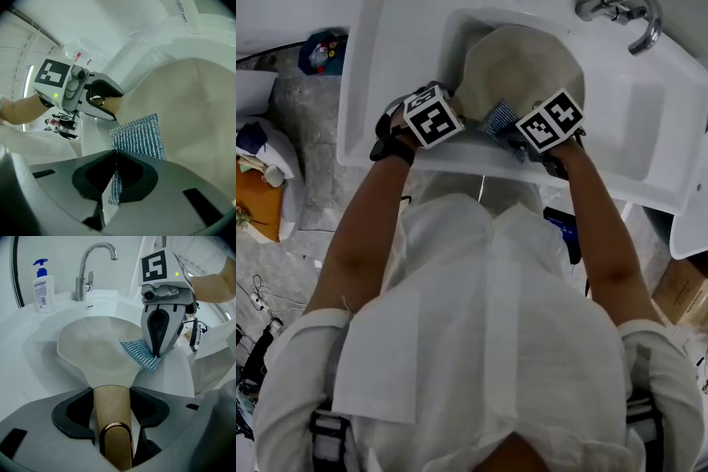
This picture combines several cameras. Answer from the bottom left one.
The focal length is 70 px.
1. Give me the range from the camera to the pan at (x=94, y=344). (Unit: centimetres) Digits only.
26.9
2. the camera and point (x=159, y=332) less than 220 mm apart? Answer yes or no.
Yes
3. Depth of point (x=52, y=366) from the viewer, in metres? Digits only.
0.142
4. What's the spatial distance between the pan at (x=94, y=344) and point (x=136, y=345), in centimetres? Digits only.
18.1
